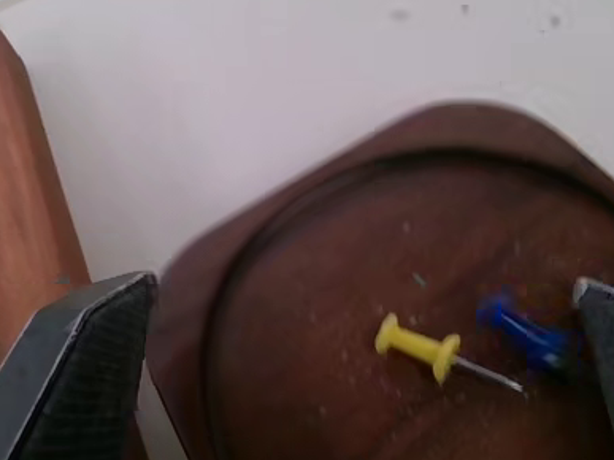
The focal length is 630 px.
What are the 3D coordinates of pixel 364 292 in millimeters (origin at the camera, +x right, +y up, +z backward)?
(12, -13, -130)

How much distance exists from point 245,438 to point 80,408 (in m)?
0.05

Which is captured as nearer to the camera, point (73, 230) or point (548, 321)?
point (548, 321)

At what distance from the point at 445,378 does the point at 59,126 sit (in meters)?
0.12

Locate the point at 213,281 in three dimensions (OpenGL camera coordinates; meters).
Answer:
(-0.020, -0.011, -0.133)

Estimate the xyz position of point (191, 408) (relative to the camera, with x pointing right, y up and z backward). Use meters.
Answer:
(-0.022, -0.034, -0.118)

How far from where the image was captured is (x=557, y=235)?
0.13 meters

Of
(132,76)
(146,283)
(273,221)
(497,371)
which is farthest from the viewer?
(132,76)

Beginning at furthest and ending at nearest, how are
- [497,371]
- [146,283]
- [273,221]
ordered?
[273,221] → [497,371] → [146,283]

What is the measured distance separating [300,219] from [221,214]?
20 millimetres

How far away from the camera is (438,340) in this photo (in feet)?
0.40

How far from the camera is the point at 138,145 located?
0.16m

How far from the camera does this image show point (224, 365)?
0.12 meters

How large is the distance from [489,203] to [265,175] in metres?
0.05

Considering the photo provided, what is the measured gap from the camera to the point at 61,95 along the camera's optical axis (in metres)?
0.18

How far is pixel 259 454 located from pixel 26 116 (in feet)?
0.36

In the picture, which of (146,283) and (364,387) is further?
(364,387)

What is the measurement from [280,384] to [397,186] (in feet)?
0.17

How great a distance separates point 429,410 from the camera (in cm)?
11.5

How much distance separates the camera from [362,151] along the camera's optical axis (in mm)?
149

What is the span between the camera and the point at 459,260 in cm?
13.1

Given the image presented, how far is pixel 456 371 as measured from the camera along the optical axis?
11.9 centimetres

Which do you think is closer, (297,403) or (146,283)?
(146,283)
